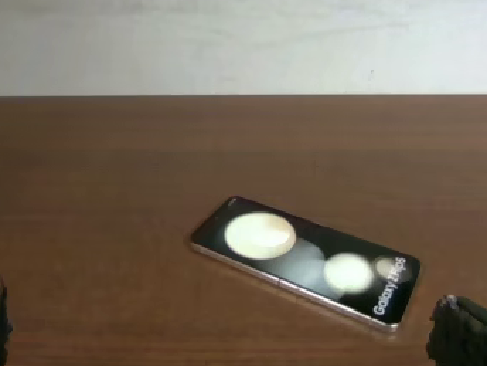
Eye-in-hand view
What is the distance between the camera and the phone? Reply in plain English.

Measured from the camera, the phone is 0.338 m away.

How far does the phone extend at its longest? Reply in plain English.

The longest measurement of the phone is around 0.171 m.

